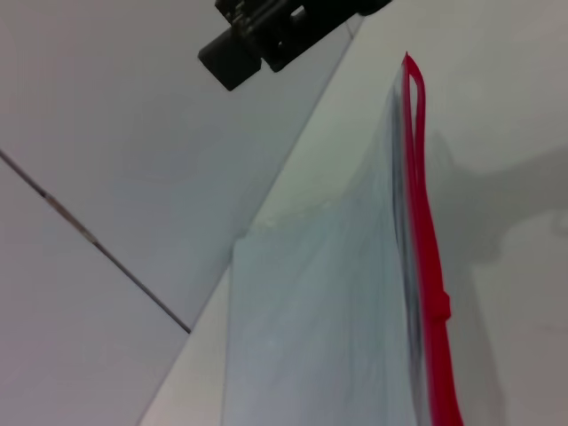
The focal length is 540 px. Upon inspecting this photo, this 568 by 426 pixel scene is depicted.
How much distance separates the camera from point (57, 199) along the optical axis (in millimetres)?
347

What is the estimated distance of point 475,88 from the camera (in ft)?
1.564

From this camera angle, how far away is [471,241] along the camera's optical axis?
36.9 cm

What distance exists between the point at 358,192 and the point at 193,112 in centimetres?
15.3

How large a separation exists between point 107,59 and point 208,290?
0.199 m

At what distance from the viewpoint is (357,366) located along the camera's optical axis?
353 mm

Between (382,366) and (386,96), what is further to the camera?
(386,96)

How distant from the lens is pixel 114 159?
0.380m

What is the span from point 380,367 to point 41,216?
232 millimetres

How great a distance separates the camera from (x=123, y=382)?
393 mm

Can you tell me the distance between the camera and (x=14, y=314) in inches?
12.89

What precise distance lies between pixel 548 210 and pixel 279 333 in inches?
8.00

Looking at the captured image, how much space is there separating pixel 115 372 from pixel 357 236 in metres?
0.206

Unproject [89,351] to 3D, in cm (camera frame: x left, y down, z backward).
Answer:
(12.8, 9.2, -36.9)

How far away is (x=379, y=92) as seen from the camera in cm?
54.4

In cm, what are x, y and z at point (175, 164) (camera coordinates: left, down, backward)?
(8.1, -4.0, -42.5)

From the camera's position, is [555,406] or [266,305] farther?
[266,305]

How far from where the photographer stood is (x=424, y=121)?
0.468m

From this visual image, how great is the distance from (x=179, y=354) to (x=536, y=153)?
310 millimetres

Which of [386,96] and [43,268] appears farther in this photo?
[386,96]

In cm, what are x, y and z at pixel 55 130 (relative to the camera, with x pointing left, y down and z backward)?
(14.1, -5.4, -34.5)
